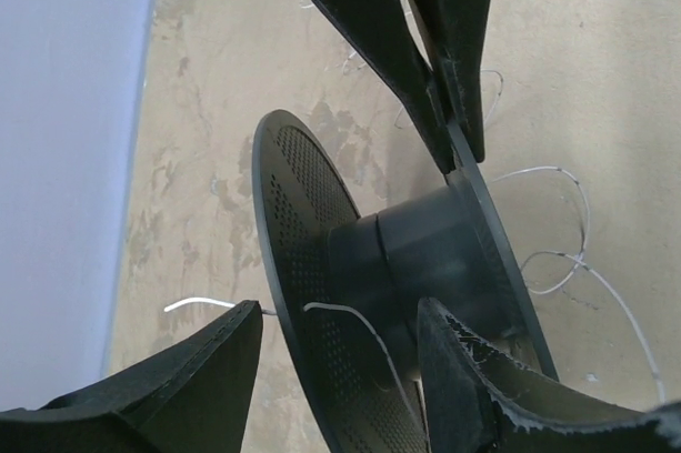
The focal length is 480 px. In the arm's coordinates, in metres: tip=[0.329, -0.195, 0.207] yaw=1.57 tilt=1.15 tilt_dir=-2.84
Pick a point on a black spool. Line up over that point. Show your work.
Black spool: pixel (409, 240)
Where the gripper would land: (517, 327)
Error right in the picture ≈ -0.005 m
Error up in the picture ≈ 0.033 m
Picture right, in the arm's axes = (cos(yaw), sin(yaw)) = (cos(1.57), sin(1.57)) = (0.001, 1.000)
Picture up, in the arm's axes = (-sin(yaw), cos(yaw)) = (-1.000, 0.001)
Move = error right * picture right + error up * picture up = -0.005 * (0.001, 1.000) + 0.033 * (-1.000, 0.001) = (-0.033, -0.005) m
Goal = tip + move = (0.329, -0.195) + (-0.033, -0.005) = (0.296, -0.200) m
Length of the move = sqrt((-0.033)^2 + (-0.005)^2) = 0.033 m
Lined up to begin with (within 0.02 m)? 0.033 >= 0.02, so no
